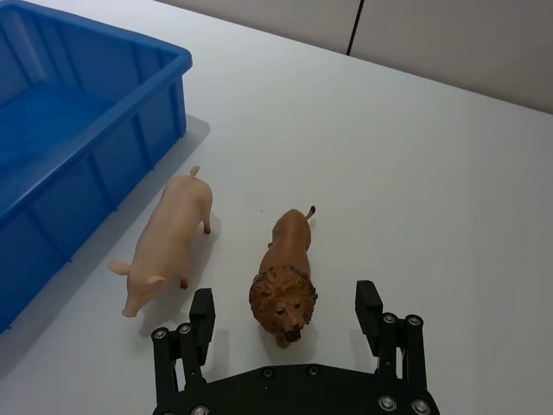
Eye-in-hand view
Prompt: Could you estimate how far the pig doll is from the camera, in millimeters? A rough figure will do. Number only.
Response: 186

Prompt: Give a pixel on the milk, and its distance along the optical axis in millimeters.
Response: not visible

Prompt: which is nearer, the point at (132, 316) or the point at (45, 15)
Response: point at (132, 316)

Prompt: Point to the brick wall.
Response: no brick wall in view

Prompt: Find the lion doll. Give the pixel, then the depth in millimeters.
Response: (285, 268), 168mm

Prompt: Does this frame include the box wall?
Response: yes

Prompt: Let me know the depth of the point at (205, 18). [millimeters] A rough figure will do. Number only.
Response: 467

